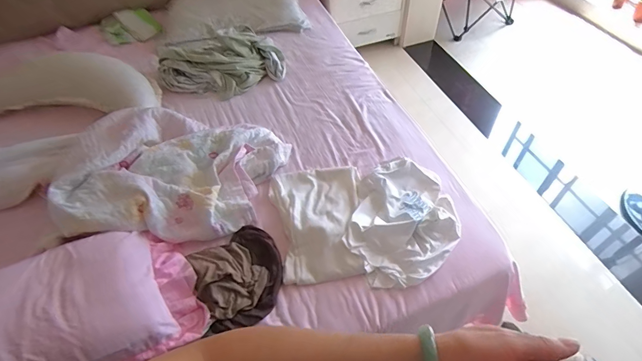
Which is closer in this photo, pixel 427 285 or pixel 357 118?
pixel 427 285

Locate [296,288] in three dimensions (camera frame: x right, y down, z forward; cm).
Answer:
(-6.6, 30.1, 102.6)

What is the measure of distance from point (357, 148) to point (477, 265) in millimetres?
554

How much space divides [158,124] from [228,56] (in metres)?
0.472

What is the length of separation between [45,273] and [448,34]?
2.589 m

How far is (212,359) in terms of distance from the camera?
13.38 inches

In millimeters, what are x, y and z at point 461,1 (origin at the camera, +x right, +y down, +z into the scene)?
(968, -1233, 2477)

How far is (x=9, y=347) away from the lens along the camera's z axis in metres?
0.829

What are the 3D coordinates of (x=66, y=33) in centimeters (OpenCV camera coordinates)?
(-126.5, -73.3, 181.6)

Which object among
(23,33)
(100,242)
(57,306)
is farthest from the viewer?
(23,33)

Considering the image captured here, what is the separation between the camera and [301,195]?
46.78 inches

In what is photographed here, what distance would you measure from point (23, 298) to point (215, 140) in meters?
0.659

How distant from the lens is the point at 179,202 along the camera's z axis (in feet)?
3.670

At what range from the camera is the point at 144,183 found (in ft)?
3.564

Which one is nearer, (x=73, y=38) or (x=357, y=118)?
(x=357, y=118)

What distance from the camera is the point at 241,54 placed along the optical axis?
156.6cm

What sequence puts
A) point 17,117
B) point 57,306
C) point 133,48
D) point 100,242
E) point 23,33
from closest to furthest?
1. point 57,306
2. point 100,242
3. point 17,117
4. point 133,48
5. point 23,33

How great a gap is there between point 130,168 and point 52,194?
8.52 inches

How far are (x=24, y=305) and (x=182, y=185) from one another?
0.468 metres

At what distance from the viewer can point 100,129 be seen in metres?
1.236

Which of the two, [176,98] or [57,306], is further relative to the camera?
[176,98]

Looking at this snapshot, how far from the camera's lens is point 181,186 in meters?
1.149

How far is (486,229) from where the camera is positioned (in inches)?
43.92
